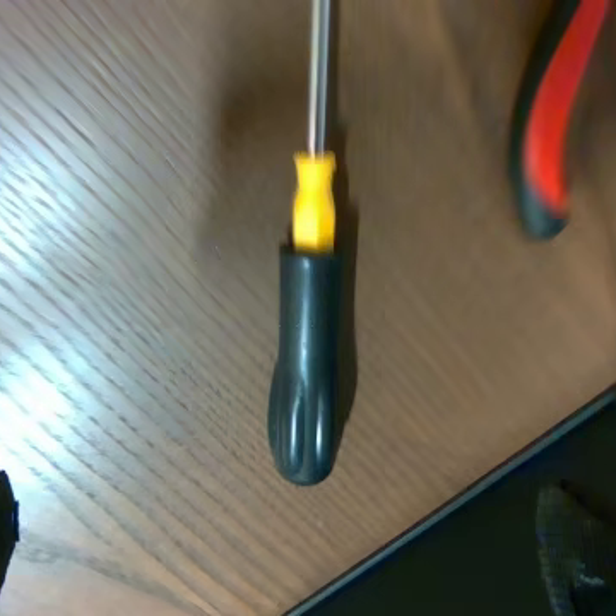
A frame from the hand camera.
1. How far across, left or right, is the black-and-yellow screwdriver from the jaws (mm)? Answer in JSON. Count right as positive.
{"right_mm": 8}
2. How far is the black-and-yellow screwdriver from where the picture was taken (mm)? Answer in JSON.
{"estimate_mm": 158}
